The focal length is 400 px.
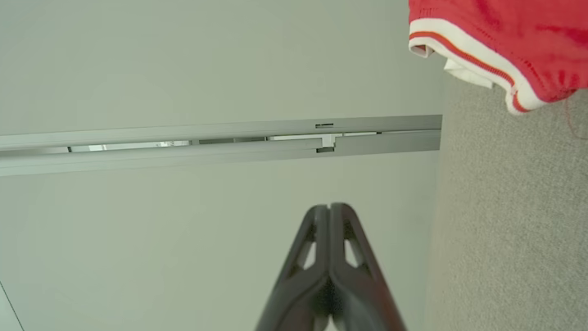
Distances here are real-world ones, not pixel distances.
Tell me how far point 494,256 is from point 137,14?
396 mm

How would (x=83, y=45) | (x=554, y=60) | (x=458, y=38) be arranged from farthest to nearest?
1. (x=83, y=45)
2. (x=458, y=38)
3. (x=554, y=60)

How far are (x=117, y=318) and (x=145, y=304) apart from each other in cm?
4.8

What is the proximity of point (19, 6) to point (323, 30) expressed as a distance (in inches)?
12.15

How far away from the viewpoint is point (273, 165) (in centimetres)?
48.1

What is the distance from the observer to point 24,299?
548mm

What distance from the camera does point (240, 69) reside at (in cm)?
44.3

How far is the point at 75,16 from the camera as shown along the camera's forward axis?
1.394 ft

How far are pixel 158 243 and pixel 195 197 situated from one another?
0.083 metres

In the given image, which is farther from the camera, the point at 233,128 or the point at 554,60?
the point at 233,128

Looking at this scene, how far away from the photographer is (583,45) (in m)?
0.111

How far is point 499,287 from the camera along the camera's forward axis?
0.782 ft

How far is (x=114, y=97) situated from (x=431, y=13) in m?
0.378

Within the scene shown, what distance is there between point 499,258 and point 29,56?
47.9 cm

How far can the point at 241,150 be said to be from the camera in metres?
0.475

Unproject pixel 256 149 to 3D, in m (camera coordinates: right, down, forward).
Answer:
(-0.043, -0.019, 0.474)

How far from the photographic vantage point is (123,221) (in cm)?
50.6

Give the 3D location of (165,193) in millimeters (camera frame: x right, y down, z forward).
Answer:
(-153, 34, 494)

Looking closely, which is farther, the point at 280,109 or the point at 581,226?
the point at 280,109

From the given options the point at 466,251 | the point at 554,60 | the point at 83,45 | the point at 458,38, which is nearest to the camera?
the point at 554,60

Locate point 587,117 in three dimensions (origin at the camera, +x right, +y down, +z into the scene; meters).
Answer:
(0.118, -0.020, 0.157)

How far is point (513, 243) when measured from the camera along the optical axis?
0.218 meters

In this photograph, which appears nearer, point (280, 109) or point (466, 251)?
point (466, 251)
